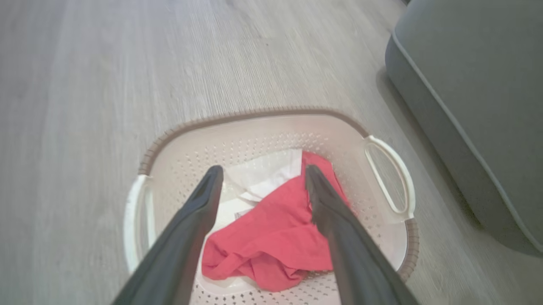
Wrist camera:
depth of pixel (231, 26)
22.6 inches
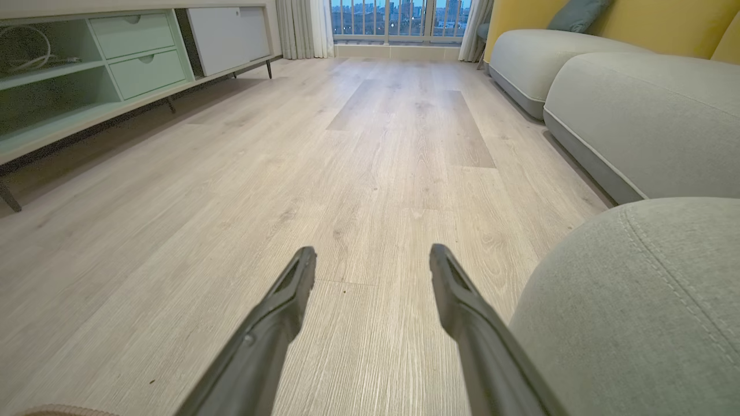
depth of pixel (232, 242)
29.1 inches
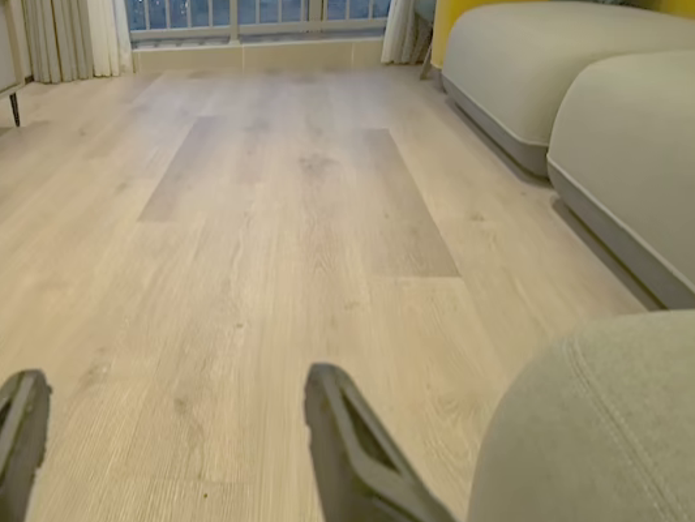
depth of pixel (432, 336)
46.8 inches
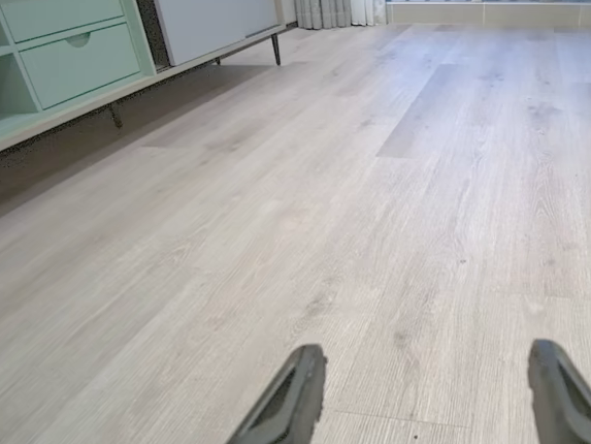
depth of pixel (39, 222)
54.1 inches
